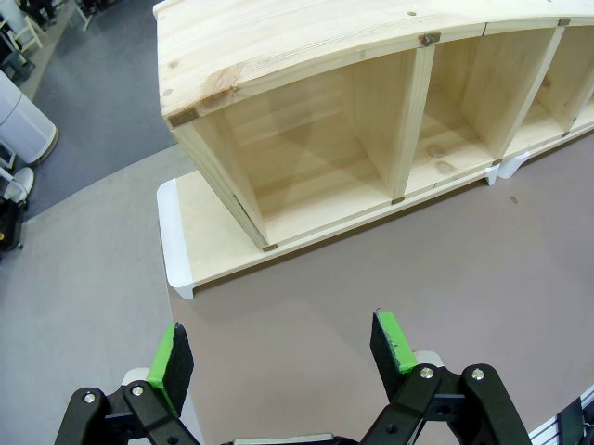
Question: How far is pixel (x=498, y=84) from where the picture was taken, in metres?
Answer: Approximately 0.37 m.

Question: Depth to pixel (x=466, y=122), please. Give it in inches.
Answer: Depth: 19 in.

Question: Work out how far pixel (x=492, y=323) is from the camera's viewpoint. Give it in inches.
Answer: 17 in, roughly.

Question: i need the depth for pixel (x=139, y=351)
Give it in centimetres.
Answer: 104 cm.

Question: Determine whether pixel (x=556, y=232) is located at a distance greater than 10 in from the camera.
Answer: Yes

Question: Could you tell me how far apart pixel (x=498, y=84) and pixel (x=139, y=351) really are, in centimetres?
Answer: Close to 124 cm.

